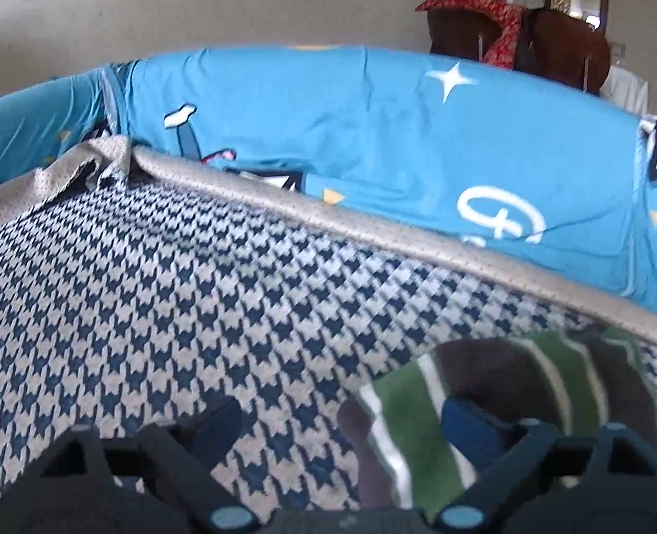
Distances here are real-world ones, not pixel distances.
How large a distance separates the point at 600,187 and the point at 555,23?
1163mm

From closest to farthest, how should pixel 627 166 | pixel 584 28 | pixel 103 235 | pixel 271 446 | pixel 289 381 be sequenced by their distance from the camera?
pixel 271 446 < pixel 289 381 < pixel 627 166 < pixel 103 235 < pixel 584 28

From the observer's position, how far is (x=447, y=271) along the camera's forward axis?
30.6 cm

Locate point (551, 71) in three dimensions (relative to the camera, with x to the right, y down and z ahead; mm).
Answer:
(756, -709, 1080)

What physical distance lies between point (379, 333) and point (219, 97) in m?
0.361

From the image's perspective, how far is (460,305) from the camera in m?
0.271

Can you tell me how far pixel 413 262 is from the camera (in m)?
0.315

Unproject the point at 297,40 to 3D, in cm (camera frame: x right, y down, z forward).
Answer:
(-11.5, -78.8, 119.0)

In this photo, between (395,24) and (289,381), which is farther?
(395,24)

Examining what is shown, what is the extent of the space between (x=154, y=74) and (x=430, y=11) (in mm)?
1304

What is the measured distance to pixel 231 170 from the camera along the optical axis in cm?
42.7

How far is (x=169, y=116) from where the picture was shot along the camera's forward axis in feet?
1.585

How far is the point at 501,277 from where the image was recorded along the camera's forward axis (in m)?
0.295

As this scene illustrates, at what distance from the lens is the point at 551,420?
5.05 inches

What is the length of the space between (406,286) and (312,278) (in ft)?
0.233

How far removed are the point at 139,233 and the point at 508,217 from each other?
33.2 centimetres

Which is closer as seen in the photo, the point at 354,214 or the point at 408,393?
the point at 408,393

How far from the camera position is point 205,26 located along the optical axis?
3.181 ft

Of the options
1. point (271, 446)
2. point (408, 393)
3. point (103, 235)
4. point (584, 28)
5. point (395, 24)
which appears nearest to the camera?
point (408, 393)

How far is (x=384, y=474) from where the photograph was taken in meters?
0.140

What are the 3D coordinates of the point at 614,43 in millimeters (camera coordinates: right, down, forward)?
(2673, -2275, 2546)

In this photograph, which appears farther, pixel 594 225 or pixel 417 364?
pixel 594 225

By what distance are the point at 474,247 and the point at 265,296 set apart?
0.180 m
